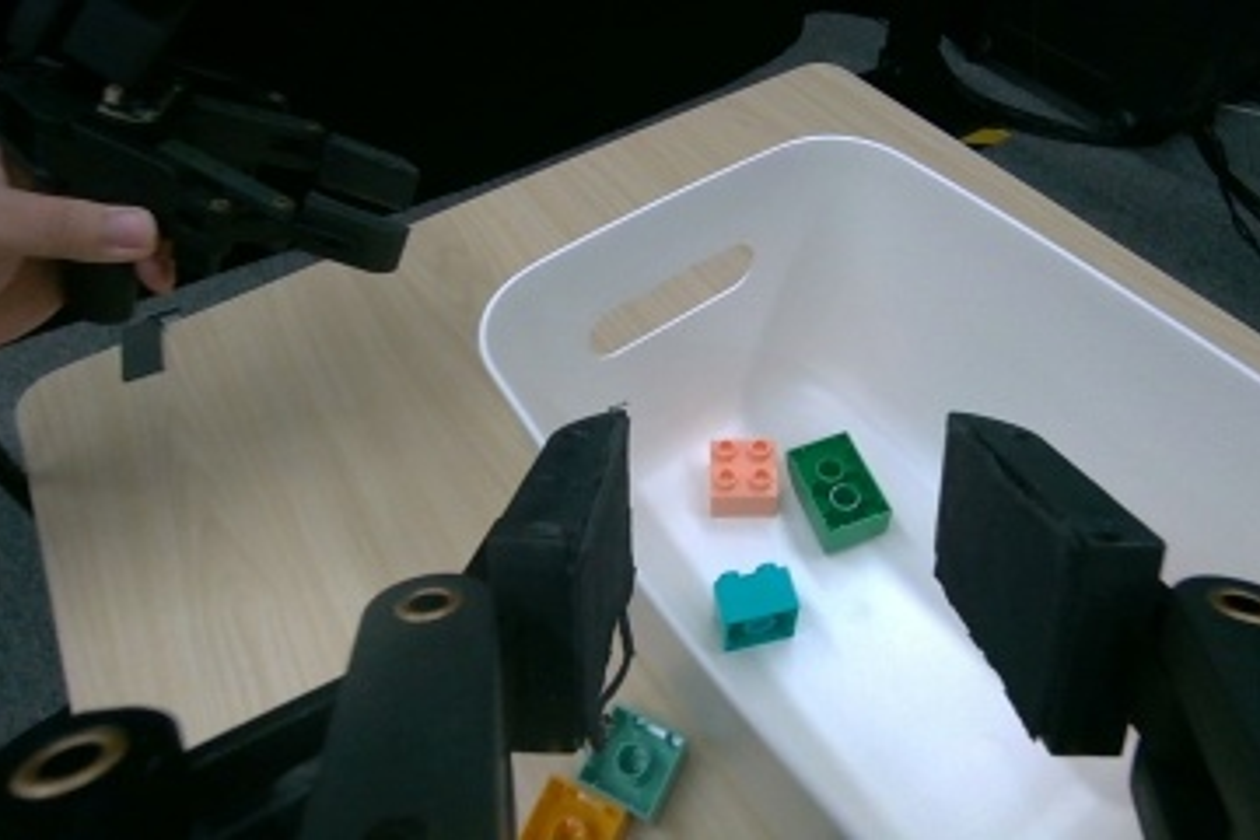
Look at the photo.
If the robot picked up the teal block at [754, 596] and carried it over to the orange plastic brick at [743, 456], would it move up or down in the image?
up
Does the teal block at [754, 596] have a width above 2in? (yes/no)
no
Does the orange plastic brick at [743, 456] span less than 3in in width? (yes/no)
yes
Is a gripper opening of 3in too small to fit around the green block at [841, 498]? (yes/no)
no
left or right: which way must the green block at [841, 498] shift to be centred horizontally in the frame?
left
